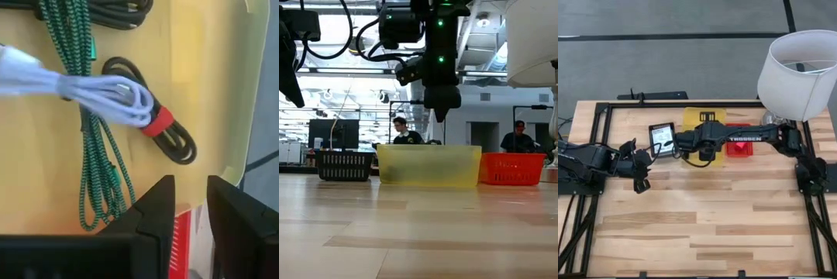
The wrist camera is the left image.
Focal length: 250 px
[request] please estimate depth for the yellow bin at x=11, y=155
[centimetres] Answer in JSON.
[reply] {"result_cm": 17.8}
[request] Does the end effector need a leftward or rightward shift to align with the yellow bin at x=11, y=155? Answer in JSON.
[reply] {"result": "left"}
